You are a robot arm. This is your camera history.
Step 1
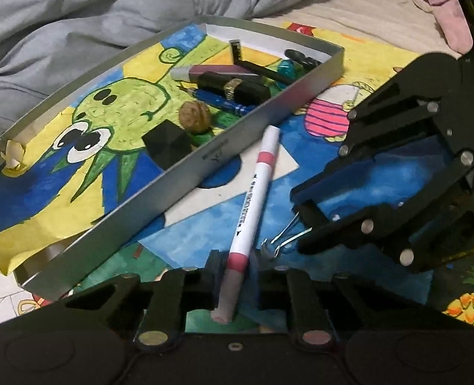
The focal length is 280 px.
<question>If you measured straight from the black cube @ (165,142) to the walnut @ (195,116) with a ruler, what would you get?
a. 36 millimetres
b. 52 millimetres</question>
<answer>a</answer>
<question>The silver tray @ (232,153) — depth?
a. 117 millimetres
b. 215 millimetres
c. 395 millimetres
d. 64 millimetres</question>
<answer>b</answer>
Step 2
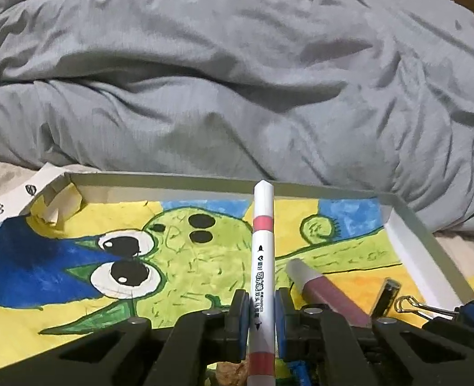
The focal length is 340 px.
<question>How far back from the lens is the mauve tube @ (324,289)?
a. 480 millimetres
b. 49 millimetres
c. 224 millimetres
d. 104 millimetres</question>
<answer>c</answer>
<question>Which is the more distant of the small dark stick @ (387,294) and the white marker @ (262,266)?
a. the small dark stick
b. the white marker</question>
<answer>a</answer>
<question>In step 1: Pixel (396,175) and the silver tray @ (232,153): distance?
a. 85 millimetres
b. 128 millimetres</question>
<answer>b</answer>
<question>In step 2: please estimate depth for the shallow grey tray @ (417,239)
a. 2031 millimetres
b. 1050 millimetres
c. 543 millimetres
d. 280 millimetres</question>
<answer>d</answer>
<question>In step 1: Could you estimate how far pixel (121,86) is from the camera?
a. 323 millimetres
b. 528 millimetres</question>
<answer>a</answer>
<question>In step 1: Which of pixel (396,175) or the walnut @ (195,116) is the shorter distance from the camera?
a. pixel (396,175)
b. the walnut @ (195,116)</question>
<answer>a</answer>
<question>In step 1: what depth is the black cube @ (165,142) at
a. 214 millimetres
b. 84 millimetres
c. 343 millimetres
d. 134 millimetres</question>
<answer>a</answer>
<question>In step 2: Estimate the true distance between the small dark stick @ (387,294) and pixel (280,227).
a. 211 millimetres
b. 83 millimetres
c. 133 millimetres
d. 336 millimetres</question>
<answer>c</answer>
